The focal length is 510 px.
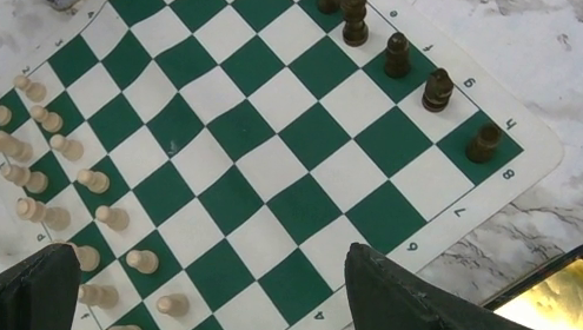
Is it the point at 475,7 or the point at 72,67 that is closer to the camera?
the point at 475,7

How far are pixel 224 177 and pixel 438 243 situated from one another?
0.486 feet

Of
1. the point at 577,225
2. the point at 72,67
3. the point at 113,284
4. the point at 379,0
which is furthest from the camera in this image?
the point at 72,67

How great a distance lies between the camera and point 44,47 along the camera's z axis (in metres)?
0.42

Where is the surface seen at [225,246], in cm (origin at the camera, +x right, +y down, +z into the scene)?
(-4.6, 5.7, 34.8)

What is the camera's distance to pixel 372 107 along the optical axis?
36.1 cm

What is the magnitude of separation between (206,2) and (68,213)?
0.650 feet

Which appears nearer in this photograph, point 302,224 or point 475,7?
point 302,224

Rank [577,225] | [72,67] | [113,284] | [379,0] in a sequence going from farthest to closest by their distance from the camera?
[72,67], [379,0], [113,284], [577,225]

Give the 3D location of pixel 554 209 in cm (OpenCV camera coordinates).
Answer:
(15.6, 2.7, 32.6)

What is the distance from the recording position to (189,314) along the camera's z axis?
339 millimetres

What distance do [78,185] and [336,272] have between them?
206 millimetres

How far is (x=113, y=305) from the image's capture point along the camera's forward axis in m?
0.35

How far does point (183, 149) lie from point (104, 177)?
64mm

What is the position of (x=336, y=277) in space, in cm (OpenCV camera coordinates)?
(2.8, 7.2, 33.1)

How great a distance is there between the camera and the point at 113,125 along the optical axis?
0.39 meters

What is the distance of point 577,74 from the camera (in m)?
0.35

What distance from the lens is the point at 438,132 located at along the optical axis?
349 millimetres

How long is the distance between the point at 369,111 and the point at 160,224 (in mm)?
166

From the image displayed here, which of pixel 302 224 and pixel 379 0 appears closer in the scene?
pixel 302 224

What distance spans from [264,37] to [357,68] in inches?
2.95

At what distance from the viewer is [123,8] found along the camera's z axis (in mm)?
412

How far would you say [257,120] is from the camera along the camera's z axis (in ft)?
1.22
